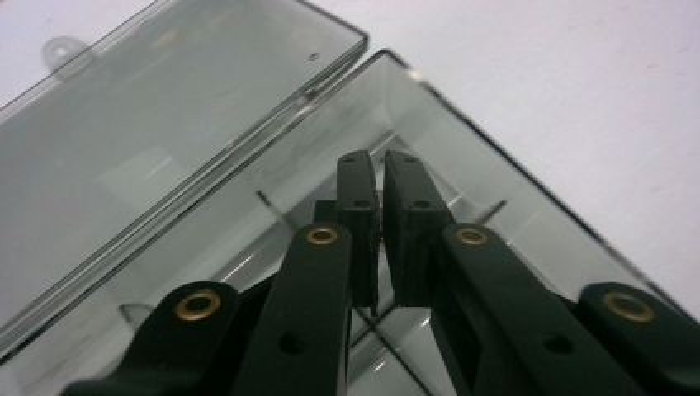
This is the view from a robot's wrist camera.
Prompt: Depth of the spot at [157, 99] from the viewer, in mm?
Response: 170 mm

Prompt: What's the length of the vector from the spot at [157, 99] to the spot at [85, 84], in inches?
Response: 1.6 in

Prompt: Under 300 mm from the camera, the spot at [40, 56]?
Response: yep

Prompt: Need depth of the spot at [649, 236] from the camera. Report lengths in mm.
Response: 138 mm

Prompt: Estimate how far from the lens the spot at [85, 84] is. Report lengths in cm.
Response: 17.5 cm

